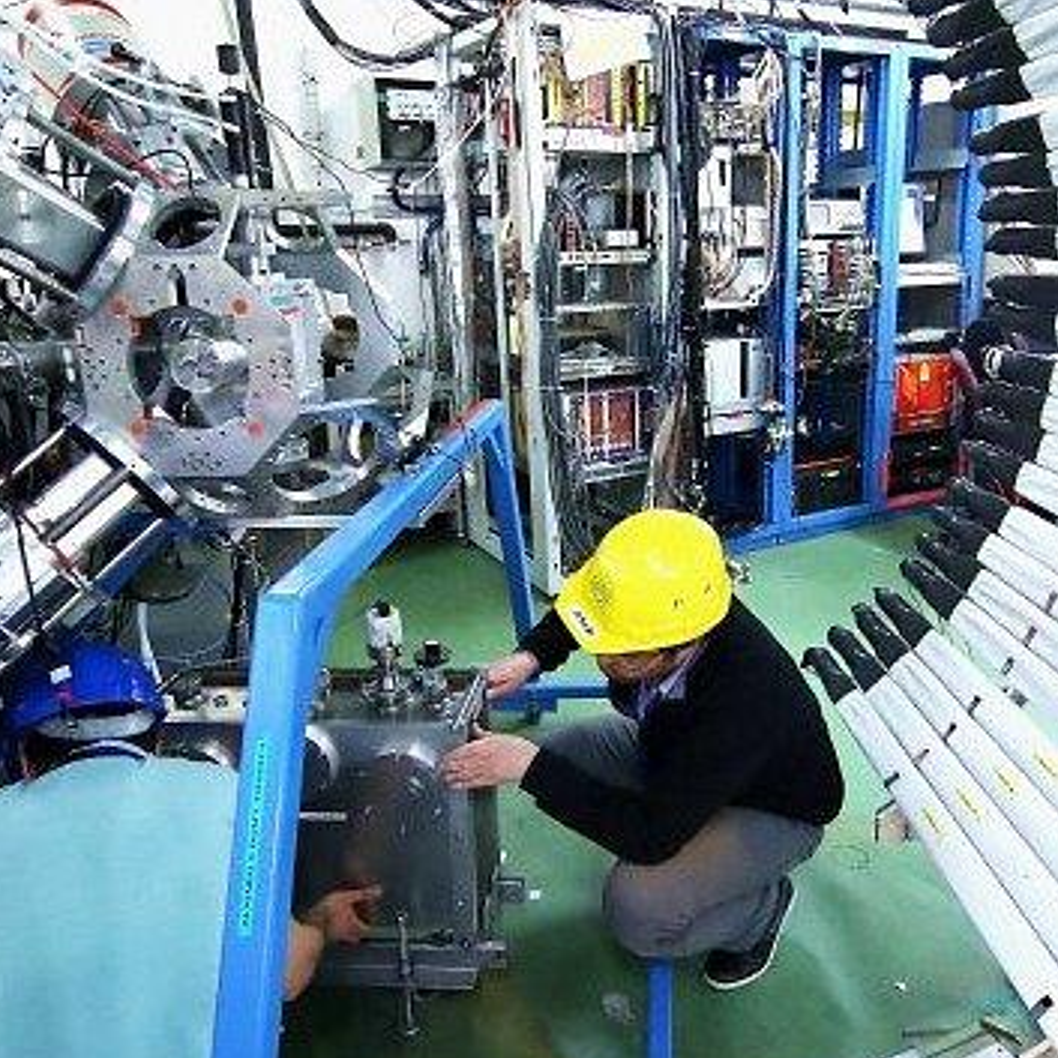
Query: Can the hand, opened 0.5 metres, get around the yellow hard hat at (648, 585)?
Result: Yes
Query: Can the hand, opened 0.1 metres, get around the gray trousers at (699, 870)?
Result: No
Query: Next: overall length of the electronics rack at (561, 262).
Result: 1.89 metres
